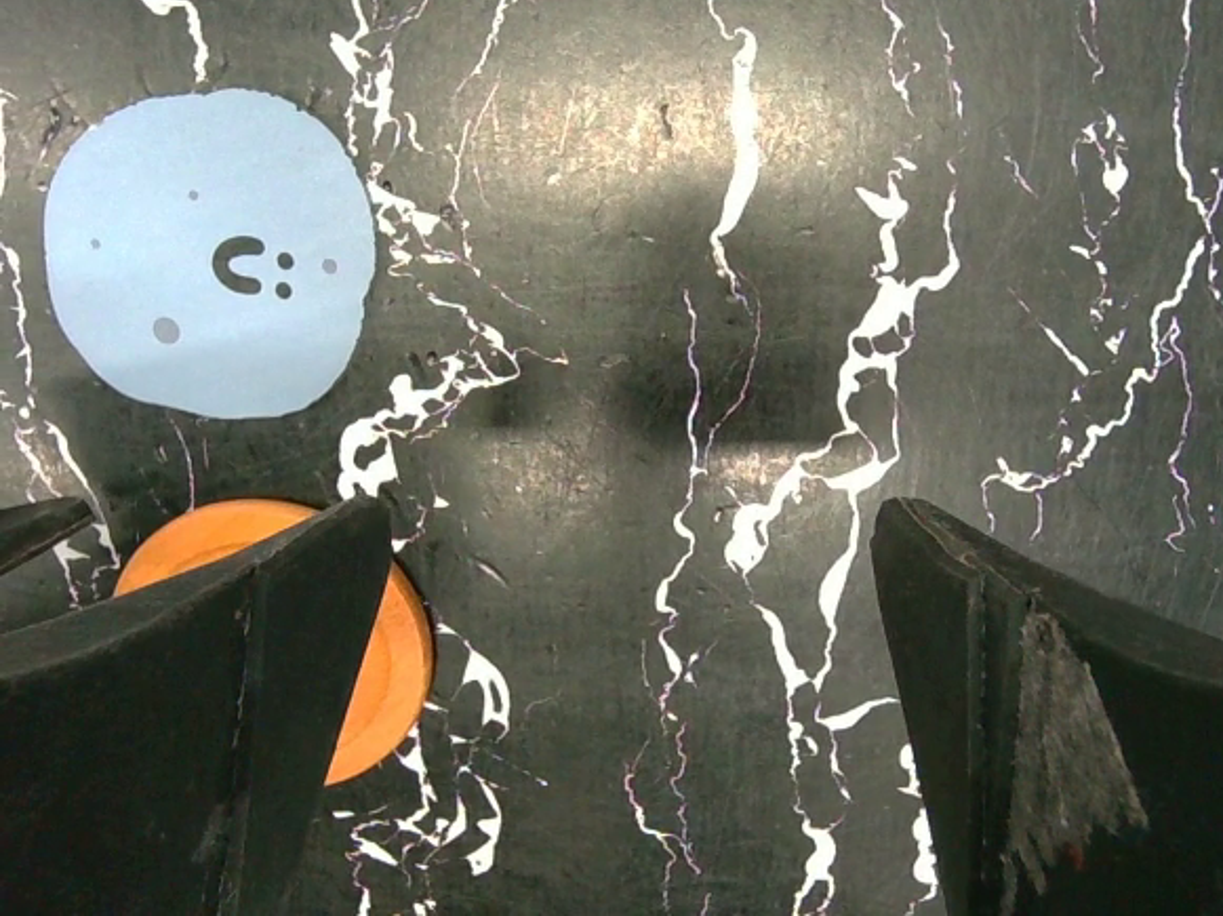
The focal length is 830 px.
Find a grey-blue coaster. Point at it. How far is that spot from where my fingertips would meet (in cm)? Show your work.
Where the fingertips would meet: pixel (630, 512), depth ≈ 14.9 cm
Grey-blue coaster: pixel (213, 226), depth ≈ 20.7 cm
Ahead = object depth - fingertip depth = 20.7 - 14.9 = 5.8 cm
Right of the fingertips ≈ -10.8 cm
Down from the fingertips ≈ -6.5 cm
Straight-line distance = √(ahead² + right² + down²) = √(5.8² + (-10.8)² + (-6.5)²) = 13.9 cm
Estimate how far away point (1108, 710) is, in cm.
7.3
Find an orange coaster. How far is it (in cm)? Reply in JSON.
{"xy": [390, 693], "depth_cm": 23.4}
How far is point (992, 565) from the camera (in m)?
0.105
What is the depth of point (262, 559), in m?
0.105
